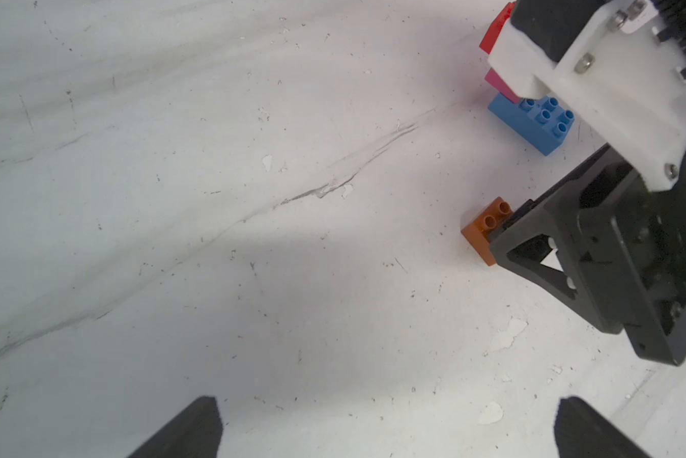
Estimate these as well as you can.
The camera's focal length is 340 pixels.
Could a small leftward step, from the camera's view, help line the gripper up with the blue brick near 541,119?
no
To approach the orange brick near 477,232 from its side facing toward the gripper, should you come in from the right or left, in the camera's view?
left
